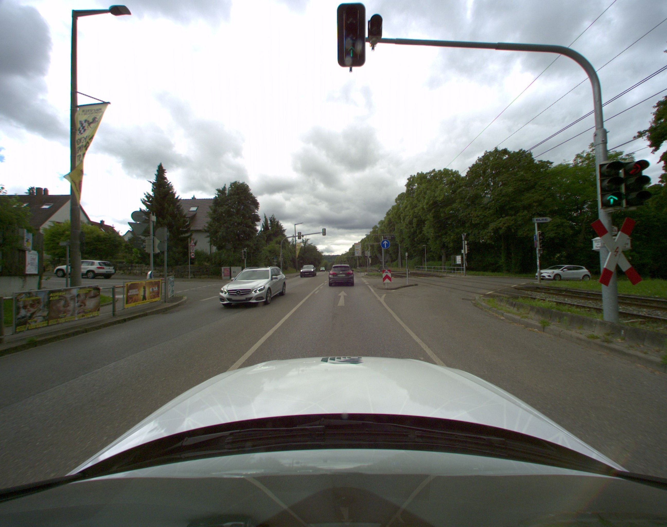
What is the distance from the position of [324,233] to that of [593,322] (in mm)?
29804

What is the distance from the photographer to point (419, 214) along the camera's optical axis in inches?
1579

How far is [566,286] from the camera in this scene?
561 inches

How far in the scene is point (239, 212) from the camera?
30.2m

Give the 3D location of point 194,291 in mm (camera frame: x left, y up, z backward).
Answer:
(9110, -1842, -15780)

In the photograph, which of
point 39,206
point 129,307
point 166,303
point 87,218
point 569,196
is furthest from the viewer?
point 87,218

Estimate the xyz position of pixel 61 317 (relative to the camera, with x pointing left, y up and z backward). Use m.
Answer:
(7.10, -1.40, -6.39)

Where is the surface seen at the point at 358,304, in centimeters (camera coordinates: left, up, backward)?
(-74, -157, -934)

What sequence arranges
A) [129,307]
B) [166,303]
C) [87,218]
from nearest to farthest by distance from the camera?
[129,307], [166,303], [87,218]

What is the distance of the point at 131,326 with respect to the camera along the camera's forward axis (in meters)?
7.03

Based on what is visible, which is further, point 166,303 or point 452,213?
point 452,213

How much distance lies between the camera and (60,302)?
6377 mm

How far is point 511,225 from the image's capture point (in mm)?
25060

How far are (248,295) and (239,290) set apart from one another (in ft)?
1.61

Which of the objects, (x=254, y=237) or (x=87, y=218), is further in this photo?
(x=87, y=218)

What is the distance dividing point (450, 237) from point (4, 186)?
34765 millimetres

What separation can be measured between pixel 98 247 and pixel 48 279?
1975cm

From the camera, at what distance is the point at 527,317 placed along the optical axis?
6211mm

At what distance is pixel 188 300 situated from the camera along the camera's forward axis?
12.0 meters

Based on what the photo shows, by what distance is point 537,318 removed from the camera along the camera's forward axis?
5890 mm

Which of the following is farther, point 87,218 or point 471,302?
point 87,218

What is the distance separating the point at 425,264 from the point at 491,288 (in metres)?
27.4

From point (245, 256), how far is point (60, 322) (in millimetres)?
19811
